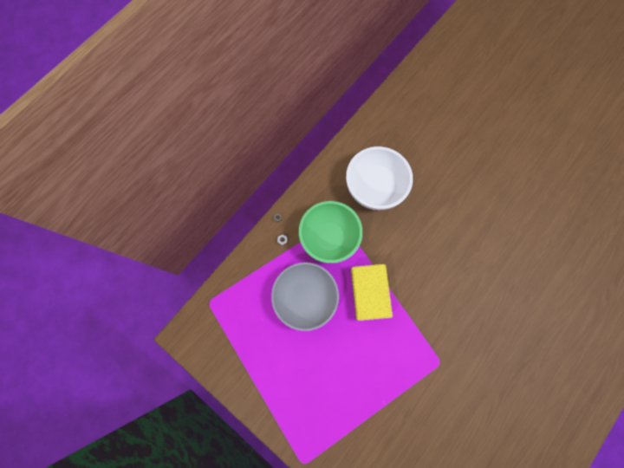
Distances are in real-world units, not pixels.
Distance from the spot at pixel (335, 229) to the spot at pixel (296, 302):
0.148 m
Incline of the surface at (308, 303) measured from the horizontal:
0 deg
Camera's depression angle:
76 deg
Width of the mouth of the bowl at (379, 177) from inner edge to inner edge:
0.108 m
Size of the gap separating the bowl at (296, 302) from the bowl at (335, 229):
0.007 m
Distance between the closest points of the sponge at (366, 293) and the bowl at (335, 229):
0.018 m
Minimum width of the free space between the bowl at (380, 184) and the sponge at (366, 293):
0.096 m
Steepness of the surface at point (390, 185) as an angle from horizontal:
0 deg
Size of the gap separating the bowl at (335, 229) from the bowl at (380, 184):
0.020 m
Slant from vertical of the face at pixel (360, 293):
89 deg
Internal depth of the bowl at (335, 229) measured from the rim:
0.038 m
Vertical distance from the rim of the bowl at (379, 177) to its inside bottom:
0.036 m
